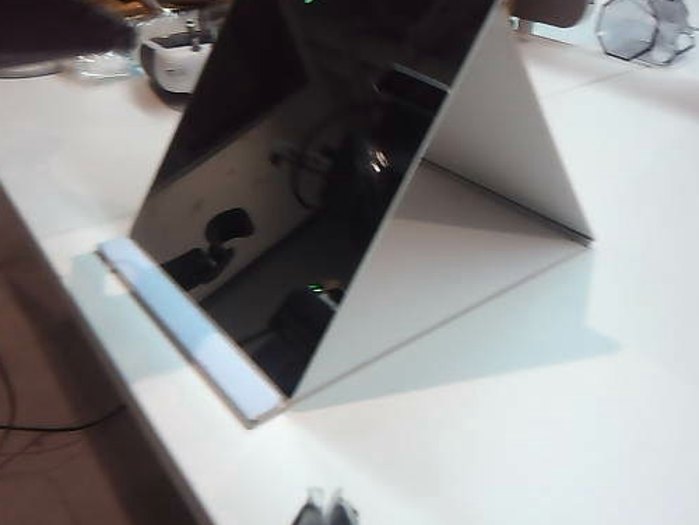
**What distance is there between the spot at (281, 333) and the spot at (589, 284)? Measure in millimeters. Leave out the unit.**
187

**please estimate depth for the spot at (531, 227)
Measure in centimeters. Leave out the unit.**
43.9

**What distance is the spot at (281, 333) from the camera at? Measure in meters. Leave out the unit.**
0.344

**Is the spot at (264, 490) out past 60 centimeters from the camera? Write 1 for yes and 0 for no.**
0

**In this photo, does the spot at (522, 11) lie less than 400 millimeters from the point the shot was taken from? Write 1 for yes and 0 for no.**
0

